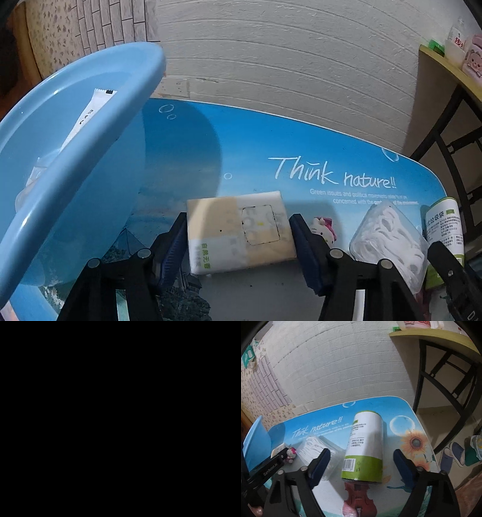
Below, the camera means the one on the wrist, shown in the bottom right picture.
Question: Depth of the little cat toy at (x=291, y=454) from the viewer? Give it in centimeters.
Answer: The camera is 14.3 cm from the little cat toy at (x=291, y=454).

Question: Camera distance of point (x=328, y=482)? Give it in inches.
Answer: Point (x=328, y=482) sits about 4.5 in away.

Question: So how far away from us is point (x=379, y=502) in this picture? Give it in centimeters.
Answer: Maybe 8.6 cm.

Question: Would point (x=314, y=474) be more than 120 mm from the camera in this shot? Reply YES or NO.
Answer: NO

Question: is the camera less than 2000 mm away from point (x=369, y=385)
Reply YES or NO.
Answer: YES

